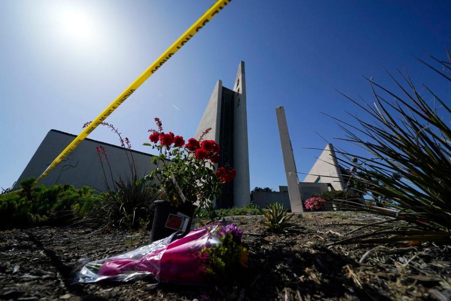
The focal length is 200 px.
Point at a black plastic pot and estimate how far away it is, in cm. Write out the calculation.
Pixel: (171, 219)
Endpoints: (150, 231), (196, 206)
Span in pixels = √((196 − 150)² + (231 − 206)²) = 52 px
Actual span ≈ 20.4 cm
Depth = focal length × actual span ÷ span in pixels = 200 × 20.4 ÷ 52 = 78.5 cm
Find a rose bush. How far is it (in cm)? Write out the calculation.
Pixel: (187, 167)
Endpoints: (149, 137), (220, 194)
Span in pixels = √((220 − 149)² + (194 − 137)²) = 91 px
Actual span ≈ 38.0 cm
Depth = focal length × actual span ÷ span in pixels = 200 × 38.0 ÷ 91 = 83.5 cm
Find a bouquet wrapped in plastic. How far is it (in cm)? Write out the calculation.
Pixel: (175, 259)
Endpoints: (78, 274), (243, 246)
Span in pixels = √((243 − 78)² + (274 − 246)²) = 167 px
Actual span ≈ 48.8 cm
Depth = focal length × actual span ÷ span in pixels = 200 × 48.8 ÷ 167 = 58.4 cm
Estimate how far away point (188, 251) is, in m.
0.56
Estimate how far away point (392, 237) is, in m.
0.54
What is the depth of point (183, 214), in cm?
77.1
